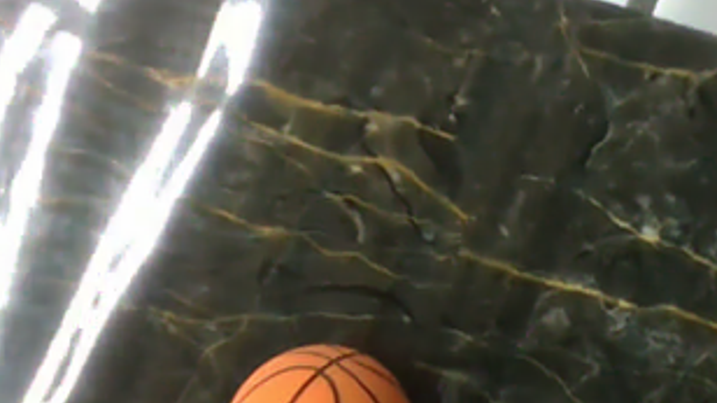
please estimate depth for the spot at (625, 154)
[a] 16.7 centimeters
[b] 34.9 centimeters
b
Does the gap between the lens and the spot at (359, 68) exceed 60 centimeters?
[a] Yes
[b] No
b
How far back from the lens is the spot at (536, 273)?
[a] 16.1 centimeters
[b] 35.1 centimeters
b
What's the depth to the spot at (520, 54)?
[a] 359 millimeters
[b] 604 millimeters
a
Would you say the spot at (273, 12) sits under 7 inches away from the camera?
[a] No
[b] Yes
a
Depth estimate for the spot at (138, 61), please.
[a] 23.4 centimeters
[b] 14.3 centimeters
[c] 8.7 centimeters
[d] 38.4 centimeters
d
